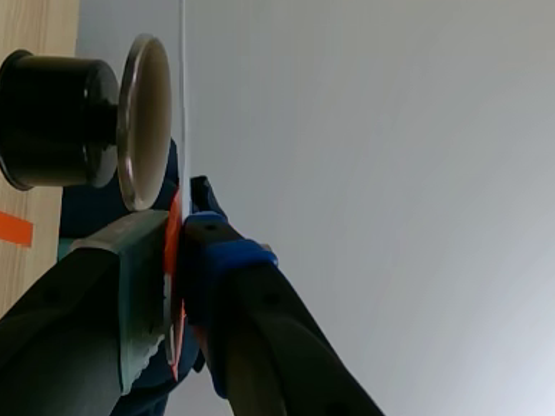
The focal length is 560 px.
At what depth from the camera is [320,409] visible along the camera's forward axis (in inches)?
2.63

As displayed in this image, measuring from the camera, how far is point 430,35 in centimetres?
94.7

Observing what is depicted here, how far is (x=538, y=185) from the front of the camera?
42.60 inches

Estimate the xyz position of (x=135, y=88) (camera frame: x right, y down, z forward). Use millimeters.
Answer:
(-36, -30, 139)

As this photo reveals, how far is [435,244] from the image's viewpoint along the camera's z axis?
114.5cm

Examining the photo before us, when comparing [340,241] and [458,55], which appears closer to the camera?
[458,55]

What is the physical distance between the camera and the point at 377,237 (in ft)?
3.73

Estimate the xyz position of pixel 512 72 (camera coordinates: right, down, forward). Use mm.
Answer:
(395, -228, 981)

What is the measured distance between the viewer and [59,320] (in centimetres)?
7.9

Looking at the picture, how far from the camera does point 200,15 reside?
36.14 inches

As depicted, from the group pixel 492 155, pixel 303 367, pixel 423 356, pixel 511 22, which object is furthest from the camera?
pixel 423 356

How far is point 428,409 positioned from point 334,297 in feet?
1.51

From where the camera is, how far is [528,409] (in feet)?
4.69

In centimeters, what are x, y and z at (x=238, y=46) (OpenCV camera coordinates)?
(-6.6, -27.0, 94.5)

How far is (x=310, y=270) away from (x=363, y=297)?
0.455ft

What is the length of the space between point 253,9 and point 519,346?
0.95 m

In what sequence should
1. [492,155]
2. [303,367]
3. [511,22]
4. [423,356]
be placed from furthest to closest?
1. [423,356]
2. [492,155]
3. [511,22]
4. [303,367]

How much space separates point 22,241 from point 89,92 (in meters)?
0.32

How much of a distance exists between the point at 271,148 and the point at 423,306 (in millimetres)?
499

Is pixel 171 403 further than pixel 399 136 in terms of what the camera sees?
Yes

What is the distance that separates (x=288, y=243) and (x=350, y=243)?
12.3 cm

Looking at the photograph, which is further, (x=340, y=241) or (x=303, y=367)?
(x=340, y=241)

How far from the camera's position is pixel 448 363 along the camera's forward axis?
1.34 m
